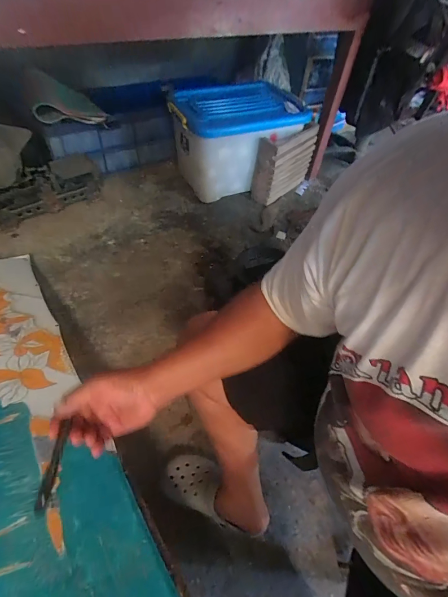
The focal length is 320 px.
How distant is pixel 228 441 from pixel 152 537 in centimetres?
19.6

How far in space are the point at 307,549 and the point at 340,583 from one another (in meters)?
0.101

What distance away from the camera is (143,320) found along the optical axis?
1.091 metres

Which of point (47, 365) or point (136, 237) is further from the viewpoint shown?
point (136, 237)

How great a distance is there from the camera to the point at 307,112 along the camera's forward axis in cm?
139.4

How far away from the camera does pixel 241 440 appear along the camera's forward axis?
62.7cm

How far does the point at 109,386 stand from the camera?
0.409 m

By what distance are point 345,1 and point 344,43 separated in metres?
0.145

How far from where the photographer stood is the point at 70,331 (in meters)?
1.045

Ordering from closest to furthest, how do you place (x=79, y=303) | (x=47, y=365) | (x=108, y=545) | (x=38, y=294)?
1. (x=108, y=545)
2. (x=47, y=365)
3. (x=38, y=294)
4. (x=79, y=303)

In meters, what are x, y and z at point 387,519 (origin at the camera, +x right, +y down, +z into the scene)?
(0.139, 0.188, 0.273)

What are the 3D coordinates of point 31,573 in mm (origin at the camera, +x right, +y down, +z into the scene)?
(-289, 411, 480)

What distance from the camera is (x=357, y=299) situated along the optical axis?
243 mm

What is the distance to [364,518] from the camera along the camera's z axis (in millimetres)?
300

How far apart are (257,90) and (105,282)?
43.83 inches

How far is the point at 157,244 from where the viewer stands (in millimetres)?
1321

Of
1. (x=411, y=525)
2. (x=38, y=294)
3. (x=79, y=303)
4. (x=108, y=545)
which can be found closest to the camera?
(x=411, y=525)

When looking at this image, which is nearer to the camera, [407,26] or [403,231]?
[403,231]

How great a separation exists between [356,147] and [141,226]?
1136 millimetres

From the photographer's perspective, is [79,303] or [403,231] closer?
[403,231]

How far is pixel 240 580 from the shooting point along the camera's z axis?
0.675 metres

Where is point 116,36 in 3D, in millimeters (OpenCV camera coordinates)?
(-299, -728, 893)

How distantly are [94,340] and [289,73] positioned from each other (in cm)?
141.2
